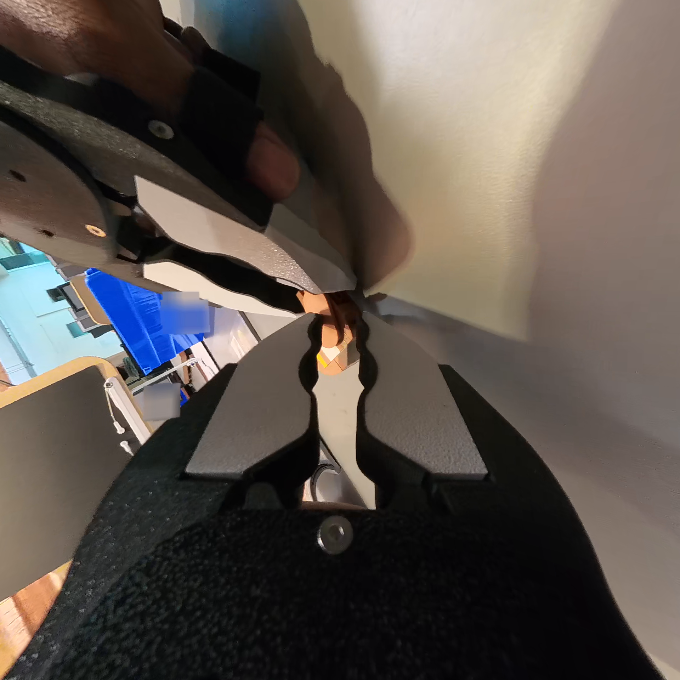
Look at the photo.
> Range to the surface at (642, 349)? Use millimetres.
~76 mm
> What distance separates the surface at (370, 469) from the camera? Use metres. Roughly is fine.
~0.07 m
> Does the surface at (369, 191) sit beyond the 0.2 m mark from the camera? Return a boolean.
false
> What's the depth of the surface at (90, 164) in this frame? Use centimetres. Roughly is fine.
~9 cm
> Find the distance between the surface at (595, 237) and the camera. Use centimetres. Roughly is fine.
~7 cm
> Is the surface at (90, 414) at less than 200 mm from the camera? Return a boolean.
false
